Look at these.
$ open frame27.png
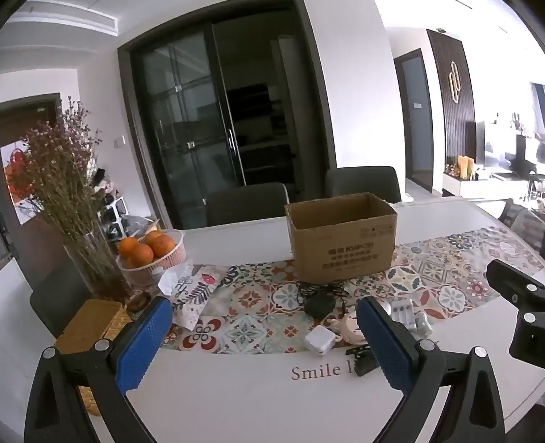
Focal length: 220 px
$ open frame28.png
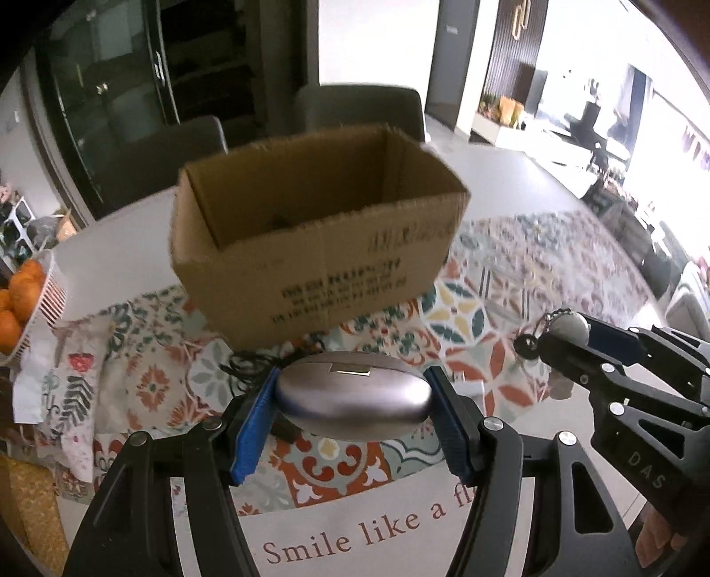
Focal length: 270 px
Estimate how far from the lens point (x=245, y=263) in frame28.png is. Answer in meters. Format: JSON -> {"estimate_m": 0.166}
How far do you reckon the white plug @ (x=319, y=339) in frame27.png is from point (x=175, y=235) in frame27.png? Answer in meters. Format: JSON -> {"estimate_m": 0.606}
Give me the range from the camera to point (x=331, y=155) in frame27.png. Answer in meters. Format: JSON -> {"estimate_m": 1.558}
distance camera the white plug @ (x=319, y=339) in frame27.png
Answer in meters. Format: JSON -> {"estimate_m": 0.330}
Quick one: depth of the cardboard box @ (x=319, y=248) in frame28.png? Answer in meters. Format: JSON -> {"estimate_m": 0.183}
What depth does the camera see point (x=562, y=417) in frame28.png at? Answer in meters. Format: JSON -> {"estimate_m": 0.234}
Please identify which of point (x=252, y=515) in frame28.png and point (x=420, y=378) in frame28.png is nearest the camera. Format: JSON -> {"estimate": "point (x=420, y=378) in frame28.png"}
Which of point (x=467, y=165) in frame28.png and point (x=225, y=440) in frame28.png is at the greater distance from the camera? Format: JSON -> {"estimate": "point (x=467, y=165) in frame28.png"}
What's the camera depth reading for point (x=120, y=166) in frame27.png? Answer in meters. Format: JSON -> {"estimate_m": 1.622}
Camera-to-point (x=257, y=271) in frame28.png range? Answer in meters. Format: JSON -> {"estimate_m": 0.176}
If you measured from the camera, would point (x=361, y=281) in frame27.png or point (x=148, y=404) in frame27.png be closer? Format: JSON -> {"estimate": "point (x=148, y=404) in frame27.png"}
